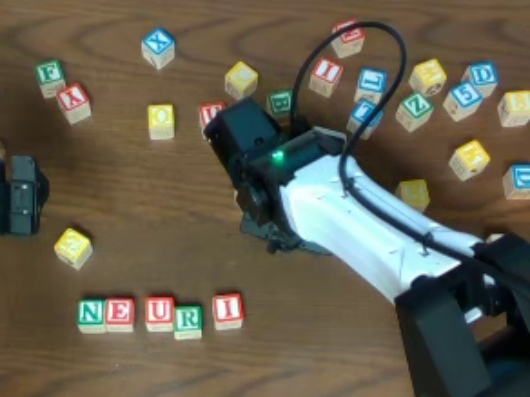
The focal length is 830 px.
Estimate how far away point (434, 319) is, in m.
0.504
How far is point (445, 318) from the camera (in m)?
0.505
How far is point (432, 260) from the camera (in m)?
0.539
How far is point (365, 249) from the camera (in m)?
0.589
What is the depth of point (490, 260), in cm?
53.6
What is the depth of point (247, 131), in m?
0.753
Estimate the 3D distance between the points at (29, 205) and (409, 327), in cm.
33.0
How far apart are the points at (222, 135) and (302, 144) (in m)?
0.106
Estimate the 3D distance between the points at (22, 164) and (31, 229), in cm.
5.5
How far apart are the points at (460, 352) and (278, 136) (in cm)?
31.0
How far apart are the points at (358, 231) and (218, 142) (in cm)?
23.1
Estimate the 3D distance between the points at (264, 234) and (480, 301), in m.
0.341
